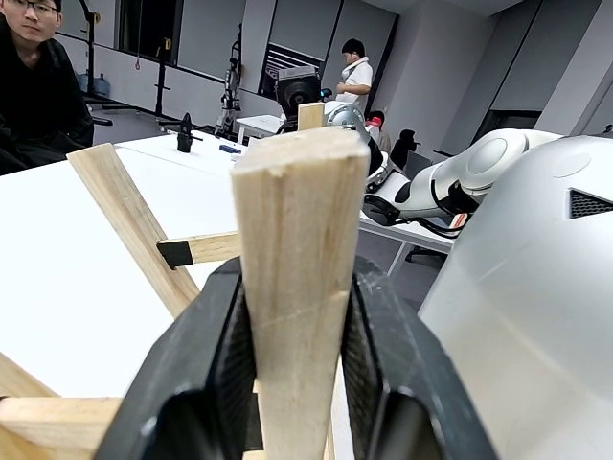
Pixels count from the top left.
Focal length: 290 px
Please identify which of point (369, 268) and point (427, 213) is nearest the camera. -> point (369, 268)
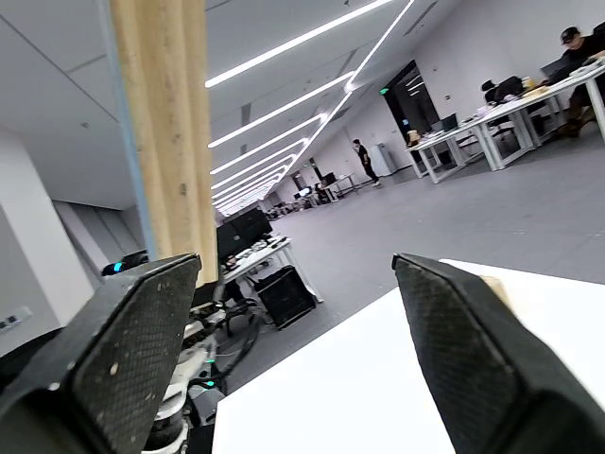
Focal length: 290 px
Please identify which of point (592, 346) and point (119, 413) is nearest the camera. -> point (119, 413)
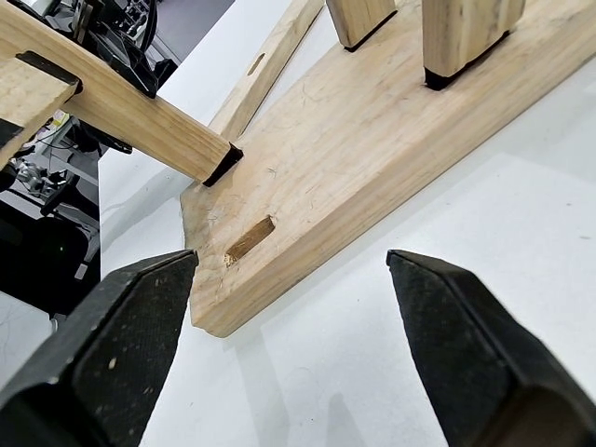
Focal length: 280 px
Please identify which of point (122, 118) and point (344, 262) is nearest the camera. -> point (344, 262)
